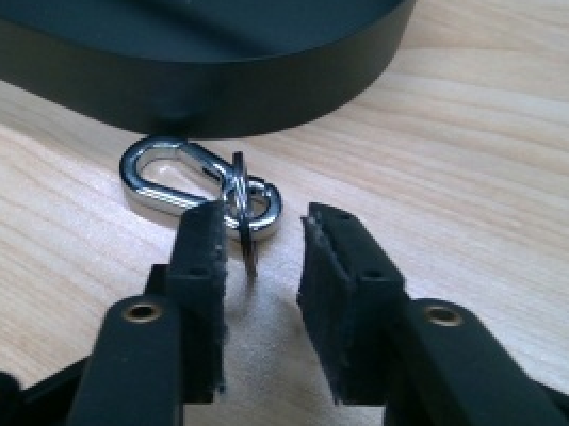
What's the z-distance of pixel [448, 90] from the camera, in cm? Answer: ~16.4 cm.
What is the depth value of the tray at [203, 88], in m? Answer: ~0.123 m.
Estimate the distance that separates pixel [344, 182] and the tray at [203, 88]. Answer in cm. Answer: ~4.8 cm.
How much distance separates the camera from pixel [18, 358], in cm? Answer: ~10.0 cm.
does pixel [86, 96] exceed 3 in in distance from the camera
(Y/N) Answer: Y.
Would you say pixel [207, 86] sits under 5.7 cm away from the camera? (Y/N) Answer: N.
